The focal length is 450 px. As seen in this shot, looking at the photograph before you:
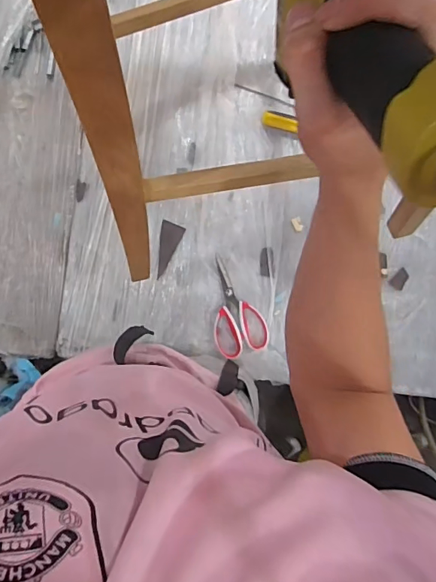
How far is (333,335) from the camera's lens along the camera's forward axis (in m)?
0.360

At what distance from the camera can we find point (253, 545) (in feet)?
0.780

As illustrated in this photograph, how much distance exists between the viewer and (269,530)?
251 mm

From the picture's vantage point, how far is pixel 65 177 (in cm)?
79.3

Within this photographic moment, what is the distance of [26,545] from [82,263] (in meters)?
0.661

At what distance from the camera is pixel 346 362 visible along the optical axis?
368 millimetres

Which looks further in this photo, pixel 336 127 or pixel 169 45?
pixel 169 45

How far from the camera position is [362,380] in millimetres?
373

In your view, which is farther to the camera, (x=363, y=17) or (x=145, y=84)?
(x=145, y=84)

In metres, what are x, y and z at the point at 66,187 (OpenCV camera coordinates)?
(-0.283, -0.197, 0.796)

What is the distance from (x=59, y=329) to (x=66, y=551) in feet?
2.172

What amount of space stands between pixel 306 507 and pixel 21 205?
2.357 ft

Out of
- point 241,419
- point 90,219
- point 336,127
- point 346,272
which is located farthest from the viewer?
point 90,219

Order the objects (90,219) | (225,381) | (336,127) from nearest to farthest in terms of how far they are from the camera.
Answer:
1. (336,127)
2. (225,381)
3. (90,219)

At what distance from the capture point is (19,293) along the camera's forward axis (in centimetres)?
79.7

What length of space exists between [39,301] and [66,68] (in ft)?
1.894

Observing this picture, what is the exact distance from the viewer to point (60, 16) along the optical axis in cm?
26.8

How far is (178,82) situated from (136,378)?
0.610 meters

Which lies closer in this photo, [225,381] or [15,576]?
[15,576]

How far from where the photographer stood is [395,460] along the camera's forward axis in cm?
32.9

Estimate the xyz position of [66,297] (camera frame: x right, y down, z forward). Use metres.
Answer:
(-0.283, 0.007, 0.815)

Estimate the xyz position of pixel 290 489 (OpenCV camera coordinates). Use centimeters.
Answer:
(4.2, 11.6, 28.9)

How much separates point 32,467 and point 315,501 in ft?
0.540
